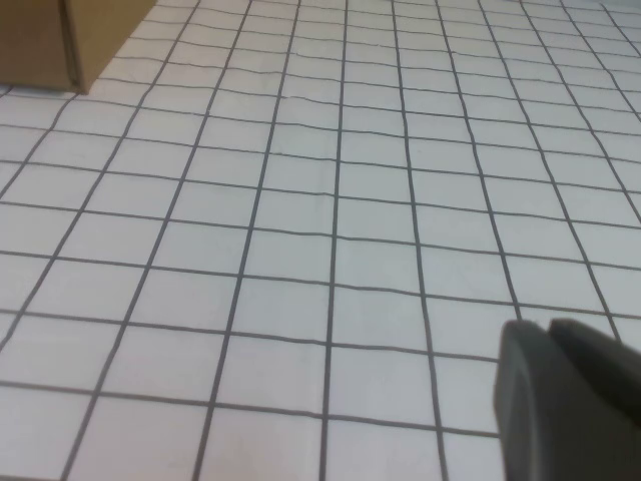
(1) Identify whichever of point 146,238 and point 168,452 lies farther from the camera.
Solution: Point 146,238.
(2) farther from camera: point 475,254 or point 207,42?
Solution: Point 207,42.
(3) Distance from camera: which is greater, point 186,61 or point 582,294?
Solution: Point 186,61.
(4) Let me know whether point 584,242 is farther from the camera than 20 cm. Answer yes or no.
Solution: Yes.
